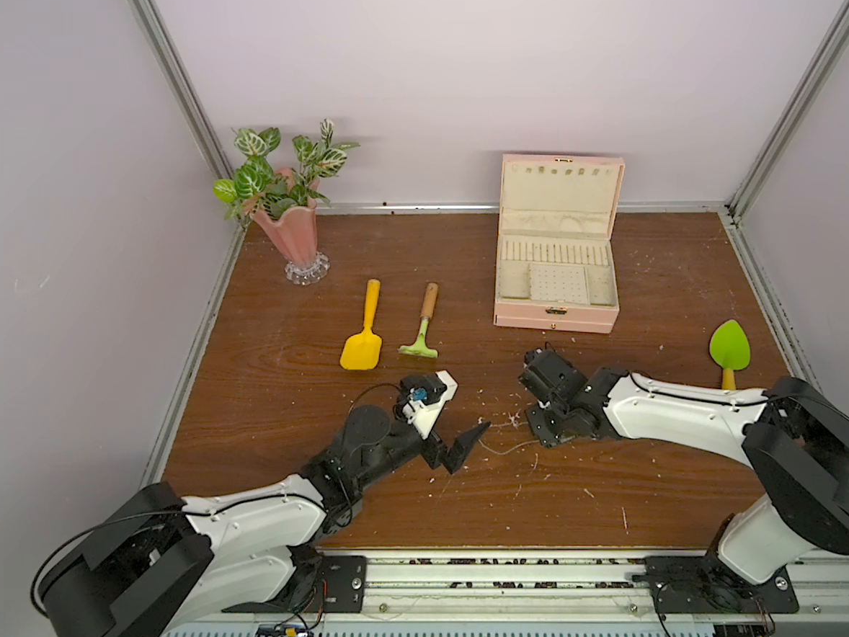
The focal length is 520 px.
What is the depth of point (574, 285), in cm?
100.5
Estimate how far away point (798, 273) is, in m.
1.140
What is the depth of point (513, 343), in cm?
101.4
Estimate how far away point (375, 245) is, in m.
1.177
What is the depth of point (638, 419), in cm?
59.4
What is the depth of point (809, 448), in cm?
49.5
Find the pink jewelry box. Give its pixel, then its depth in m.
(558, 264), 1.049 m
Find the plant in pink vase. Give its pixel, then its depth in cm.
(285, 202), 96.6 cm
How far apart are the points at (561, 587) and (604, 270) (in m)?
0.546
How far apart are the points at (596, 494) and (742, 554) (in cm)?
25.4
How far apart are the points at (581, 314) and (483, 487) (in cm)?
35.3
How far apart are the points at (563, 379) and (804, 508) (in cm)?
30.6
